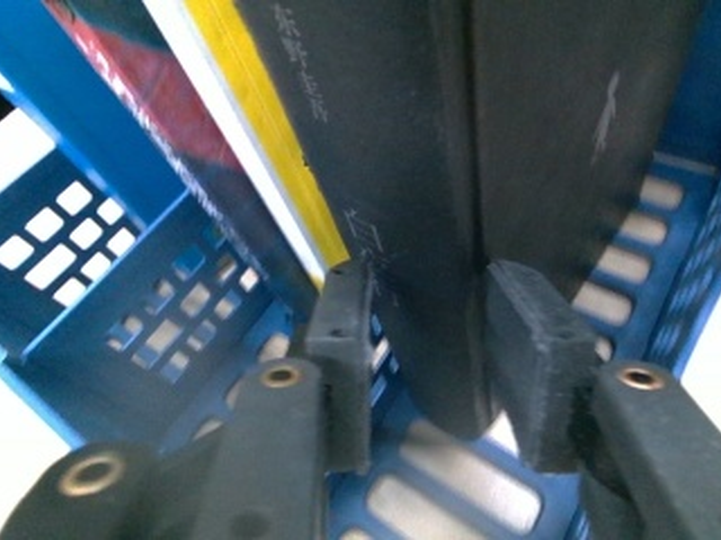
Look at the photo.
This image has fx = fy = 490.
Input: Quick one: depth of the black book at 541,136? Round it.
Output: 0.09 m
Input: Of the two, point 285,79 and point 591,91, which one is farther back?
Output: point 591,91
Input: Roughly how far is point 116,322 from the black book at 541,136 in the actual scene? Round it.
Output: 0.16 m
Input: From where the camera stands, is point 75,345 or point 219,403 closer?
Output: point 75,345
Input: Find the difference in distance from the camera, point 116,322 versus point 145,28. Round it.
Output: 0.05 m
Input: Measure the straight-line distance from point 285,79 to point 262,131. Round it.
Output: 0.07 m
